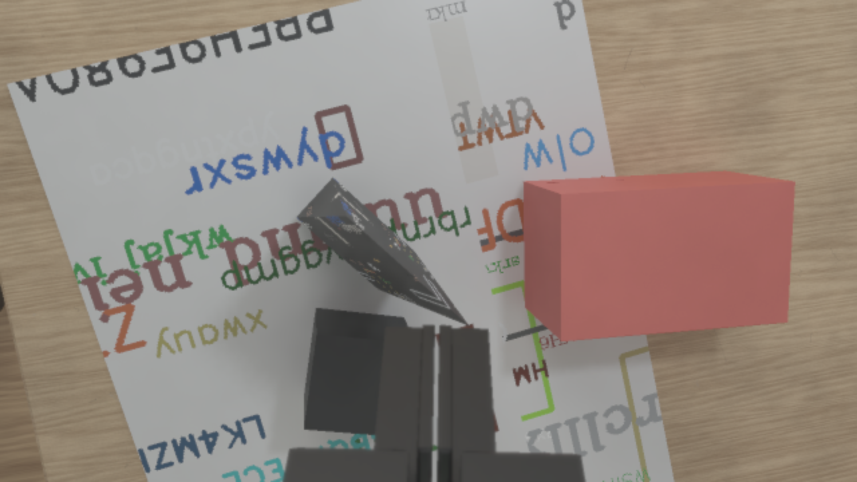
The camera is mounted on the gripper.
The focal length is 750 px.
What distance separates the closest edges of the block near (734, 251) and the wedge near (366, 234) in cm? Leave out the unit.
6.0
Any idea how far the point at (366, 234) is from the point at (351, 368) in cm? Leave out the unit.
12.3
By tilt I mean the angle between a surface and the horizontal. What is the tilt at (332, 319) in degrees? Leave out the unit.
90
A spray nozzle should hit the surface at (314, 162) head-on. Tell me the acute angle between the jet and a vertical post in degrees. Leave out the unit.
0
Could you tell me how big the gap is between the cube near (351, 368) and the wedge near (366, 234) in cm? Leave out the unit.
1.4
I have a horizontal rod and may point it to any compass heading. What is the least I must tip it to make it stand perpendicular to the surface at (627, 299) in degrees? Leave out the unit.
90
